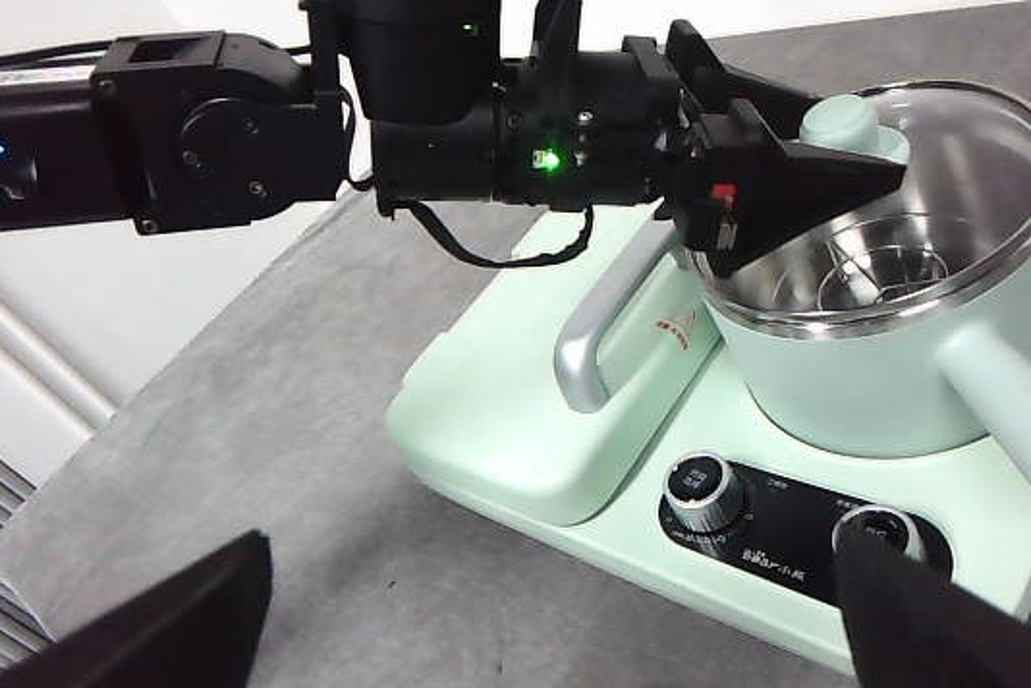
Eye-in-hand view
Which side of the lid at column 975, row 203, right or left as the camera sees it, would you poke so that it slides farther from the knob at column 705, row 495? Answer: Left
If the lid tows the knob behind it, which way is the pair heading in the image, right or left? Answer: Right
